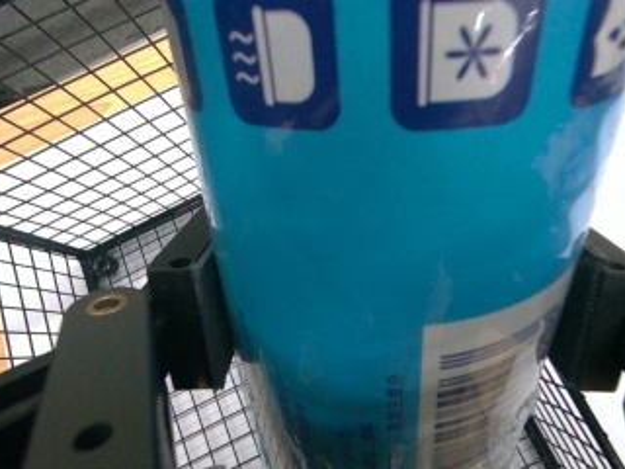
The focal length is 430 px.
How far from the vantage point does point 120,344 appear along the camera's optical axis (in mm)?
66

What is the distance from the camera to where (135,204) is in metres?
0.27

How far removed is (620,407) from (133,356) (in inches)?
9.85

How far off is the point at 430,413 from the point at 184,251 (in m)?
0.05

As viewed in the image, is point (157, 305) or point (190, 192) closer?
point (157, 305)

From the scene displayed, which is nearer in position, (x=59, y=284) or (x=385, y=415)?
(x=385, y=415)

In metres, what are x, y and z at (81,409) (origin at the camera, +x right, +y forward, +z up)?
(-0.029, 0.056, -0.022)

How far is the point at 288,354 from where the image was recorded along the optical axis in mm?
69

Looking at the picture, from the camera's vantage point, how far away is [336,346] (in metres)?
0.06

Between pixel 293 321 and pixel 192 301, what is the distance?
0.02m

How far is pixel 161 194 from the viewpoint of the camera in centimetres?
27.2

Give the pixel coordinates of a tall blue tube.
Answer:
[377,225]

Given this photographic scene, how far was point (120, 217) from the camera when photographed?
27.5cm

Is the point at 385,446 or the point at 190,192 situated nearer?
the point at 385,446

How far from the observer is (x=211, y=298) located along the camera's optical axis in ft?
0.27

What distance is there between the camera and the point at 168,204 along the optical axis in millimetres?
278

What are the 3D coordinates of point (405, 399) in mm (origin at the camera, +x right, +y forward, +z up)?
(15, 66, -26)

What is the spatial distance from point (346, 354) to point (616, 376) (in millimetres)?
57
